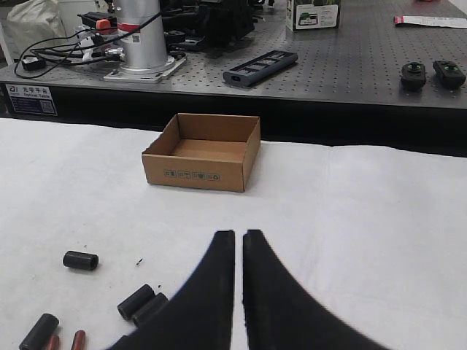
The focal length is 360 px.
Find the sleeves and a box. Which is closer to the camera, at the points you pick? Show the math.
Sleeves: pixel (80, 260), depth: about 39.9 cm
Box: pixel (193, 175), depth: about 51.2 cm
Depths: 39.9 < 51.2
Answer: sleeves
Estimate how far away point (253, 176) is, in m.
0.540
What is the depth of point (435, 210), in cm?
45.6
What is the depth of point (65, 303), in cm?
36.7
